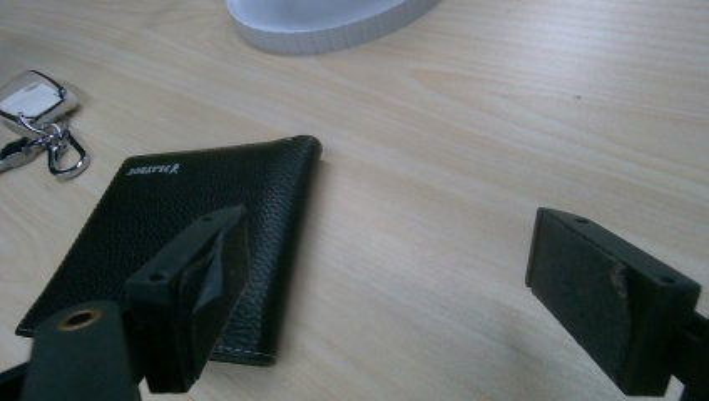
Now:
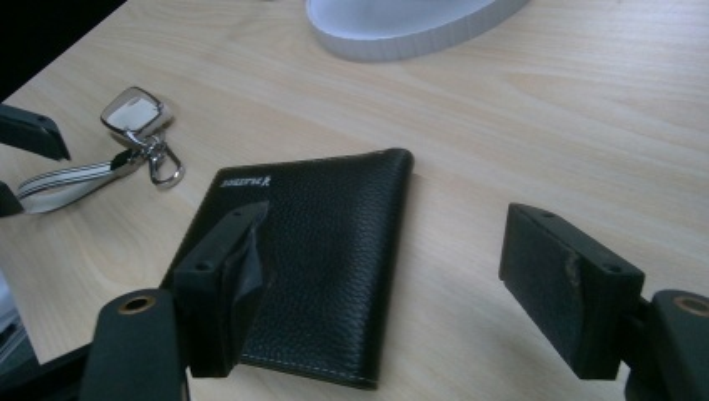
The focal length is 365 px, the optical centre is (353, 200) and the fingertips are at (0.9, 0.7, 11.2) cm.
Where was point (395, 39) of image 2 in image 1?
[311, 33]
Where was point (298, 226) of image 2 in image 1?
[204, 210]
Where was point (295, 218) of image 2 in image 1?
[201, 203]
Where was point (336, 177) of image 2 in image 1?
[244, 164]
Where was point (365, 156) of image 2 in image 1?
[273, 142]
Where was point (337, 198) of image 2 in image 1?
[244, 183]
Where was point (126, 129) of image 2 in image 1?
[20, 115]
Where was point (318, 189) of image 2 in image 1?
[226, 175]
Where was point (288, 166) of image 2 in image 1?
[198, 154]
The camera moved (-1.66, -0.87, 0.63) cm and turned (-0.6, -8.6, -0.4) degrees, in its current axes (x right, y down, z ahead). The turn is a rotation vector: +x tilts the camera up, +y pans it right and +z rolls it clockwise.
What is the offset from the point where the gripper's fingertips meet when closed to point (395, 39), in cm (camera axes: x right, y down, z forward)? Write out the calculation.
In image 1: (311, 33)
Lens distortion: small
Without the rotation = (311, 33) rotated by (0.6, 8.6, 0.4) degrees = (367, 29)
Shift in x = 367 − 395 = -28 px
Pixels from centre = 367 − 353 = 14 px
Depth = (focal length × move right − pixels from centre × move ahead) / shift = (365 × (-1.66) − 14 × 0.63) / (-28) = (-605.9 − 8.82) / (-28) = -614.72 / (-28) = 22.0 cm
Right of the camera = (x − centre x) × depth / focal length = (395 − 353) × 22.0 / 365 = 2.5 cm
Down from the camera = (y − centre y) × depth / focal length = (39 − 200) × 22.0 / 365 = -9.7 cm
From the fingertips = (right, down, depth) − fingertips = (2.5, -9.7, 22.0) − (0.9, 0.7, 11.2) = (1.6, -10.4, 10.8) cm
Would the fingertips close on that exact spot? no
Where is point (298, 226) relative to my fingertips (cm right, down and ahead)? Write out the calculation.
In image 1: (204, 210)
Lens distortion: small
Without the rotation = (204, 210) rotated by (0.6, 8.6, 0.4) degrees = (265, 205)
Shift in x = 265 − 298 = -33 px
Pixels from centre = 265 − 353 = -88 px
Depth = (focal length × move right − pixels from centre × move ahead) / shift = (365 × (-1.66) − (-88) × 0.63) / (-33) = (-605.9 − (-55.44)) / (-33) = -550.46 / (-33) = 16.7 cm
Right of the camera = (x − centre x) × depth / focal length = (298 − 353) × 16.7 / 365 = -2.5 cm
Down from the camera = (y − centre y) × depth / focal length = (226 − 200) × 16.7 / 365 = 1.2 cm
From the fingertips = (right, down, depth) − fingertips = (-2.5, 1.2, 16.7) − (0.9, 0.7, 11.2) = (-3.4, 0.5, 5.5) cm
Would the fingertips close on that exact spot? no
